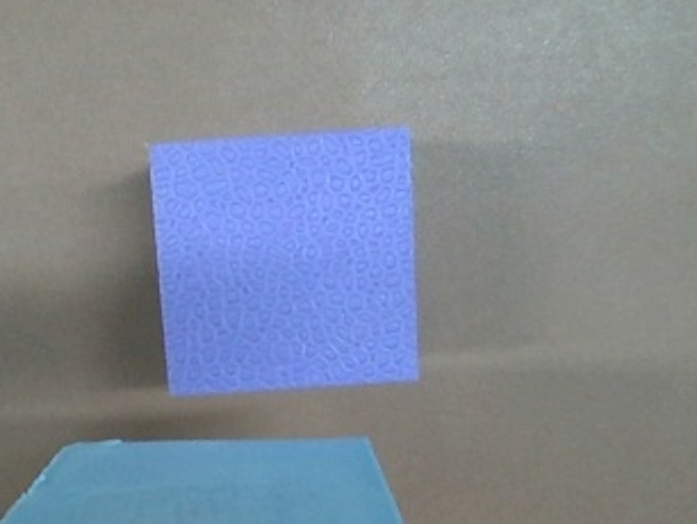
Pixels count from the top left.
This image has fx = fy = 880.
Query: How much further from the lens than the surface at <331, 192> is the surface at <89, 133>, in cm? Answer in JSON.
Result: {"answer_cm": 5.1}
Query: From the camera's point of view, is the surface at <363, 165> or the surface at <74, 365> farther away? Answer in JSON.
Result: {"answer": "surface at <74, 365>"}
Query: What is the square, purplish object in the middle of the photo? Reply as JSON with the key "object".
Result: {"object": "block"}
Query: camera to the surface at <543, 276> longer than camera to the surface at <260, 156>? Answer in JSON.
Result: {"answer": true}
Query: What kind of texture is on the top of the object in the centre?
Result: It has a pebbled, leather-like texture of small irregular cells.
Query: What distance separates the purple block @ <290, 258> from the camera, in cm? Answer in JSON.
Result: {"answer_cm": 20.4}
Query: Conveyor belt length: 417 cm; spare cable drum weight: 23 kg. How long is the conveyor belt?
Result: The conveyor belt is 417 cm long.
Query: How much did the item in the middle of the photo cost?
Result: The photo doesn't show its price, so I can't tell.
